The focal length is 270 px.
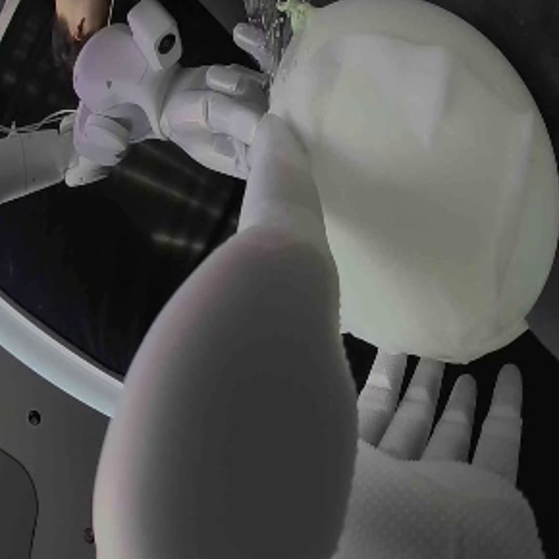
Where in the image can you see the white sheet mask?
[409, 172]

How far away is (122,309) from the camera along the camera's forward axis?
1.199 meters

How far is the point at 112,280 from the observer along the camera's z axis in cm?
112.7

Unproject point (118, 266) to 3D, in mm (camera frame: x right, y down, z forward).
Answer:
(-742, -58, 1105)

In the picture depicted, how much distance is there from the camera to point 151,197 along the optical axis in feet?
3.334

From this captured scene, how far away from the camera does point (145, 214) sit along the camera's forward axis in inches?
40.99

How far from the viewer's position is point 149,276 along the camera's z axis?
3.807ft

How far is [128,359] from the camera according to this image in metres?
1.336

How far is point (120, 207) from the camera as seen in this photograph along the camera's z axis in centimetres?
100.0

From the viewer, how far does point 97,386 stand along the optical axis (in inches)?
47.97

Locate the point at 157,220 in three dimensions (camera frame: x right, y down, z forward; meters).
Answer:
(-0.522, -0.204, 1.062)
